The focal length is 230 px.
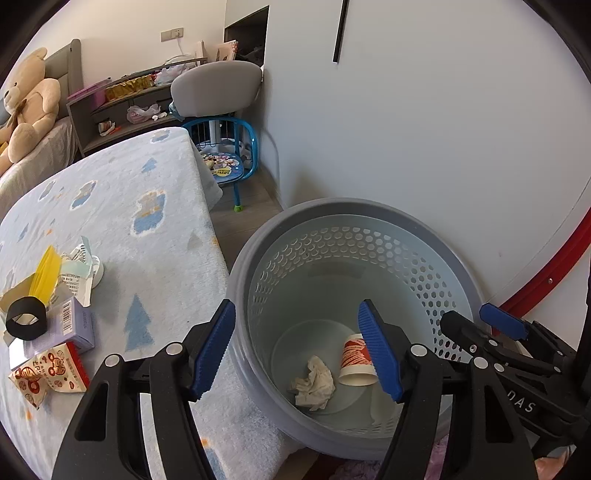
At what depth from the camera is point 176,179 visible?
0.295m

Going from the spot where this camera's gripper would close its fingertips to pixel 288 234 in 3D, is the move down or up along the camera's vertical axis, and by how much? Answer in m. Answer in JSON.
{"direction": "up", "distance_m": 0.053}

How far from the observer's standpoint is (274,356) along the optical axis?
1.204 ft

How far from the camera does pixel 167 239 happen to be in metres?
0.223

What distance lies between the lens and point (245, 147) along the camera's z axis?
1054mm

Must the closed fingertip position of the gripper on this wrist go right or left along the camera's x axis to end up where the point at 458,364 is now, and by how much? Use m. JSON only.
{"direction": "right", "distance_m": 0.067}

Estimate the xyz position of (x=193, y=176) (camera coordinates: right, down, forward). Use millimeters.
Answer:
(-155, -114, 305)

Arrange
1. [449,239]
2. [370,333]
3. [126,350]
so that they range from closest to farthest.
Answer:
[370,333], [126,350], [449,239]

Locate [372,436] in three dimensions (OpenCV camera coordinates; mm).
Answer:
(52, 127, 111)

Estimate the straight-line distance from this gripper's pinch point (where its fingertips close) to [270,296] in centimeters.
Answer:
14.0

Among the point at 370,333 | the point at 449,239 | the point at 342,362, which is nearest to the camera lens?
the point at 370,333

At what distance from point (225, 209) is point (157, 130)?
50.5 cm

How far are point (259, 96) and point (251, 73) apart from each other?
0.158 m

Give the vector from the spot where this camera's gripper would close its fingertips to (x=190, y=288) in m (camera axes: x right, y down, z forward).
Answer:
(-0.097, -0.001, 0.060)

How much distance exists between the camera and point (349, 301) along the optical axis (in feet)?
1.225

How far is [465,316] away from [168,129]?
2.238 ft

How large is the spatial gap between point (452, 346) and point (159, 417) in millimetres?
275

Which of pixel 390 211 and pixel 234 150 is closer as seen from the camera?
pixel 390 211

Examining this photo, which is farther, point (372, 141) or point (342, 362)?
point (372, 141)

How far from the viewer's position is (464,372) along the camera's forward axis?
62 millimetres

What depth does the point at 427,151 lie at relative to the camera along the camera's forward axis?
0.281 metres

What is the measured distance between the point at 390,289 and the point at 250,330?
0.235 m

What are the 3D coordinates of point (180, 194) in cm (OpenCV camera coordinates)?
(-15.8, -7.8, 27.3)

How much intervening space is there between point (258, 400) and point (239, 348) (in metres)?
0.037

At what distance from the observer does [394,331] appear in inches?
3.42

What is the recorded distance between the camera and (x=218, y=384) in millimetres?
142

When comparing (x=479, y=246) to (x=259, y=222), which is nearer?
(x=479, y=246)
